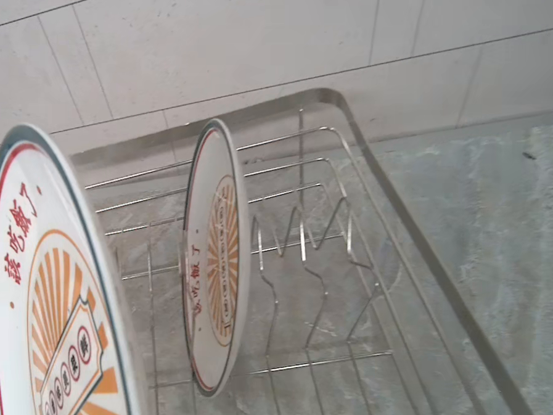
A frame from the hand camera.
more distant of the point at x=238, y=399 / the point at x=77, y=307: the point at x=238, y=399
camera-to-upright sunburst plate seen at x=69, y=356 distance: 5 inches
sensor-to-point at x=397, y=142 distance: 21 inches
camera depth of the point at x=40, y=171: 5 inches
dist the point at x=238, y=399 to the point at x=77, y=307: 9 inches
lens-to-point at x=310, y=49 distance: 18 inches
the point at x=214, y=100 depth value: 19 inches
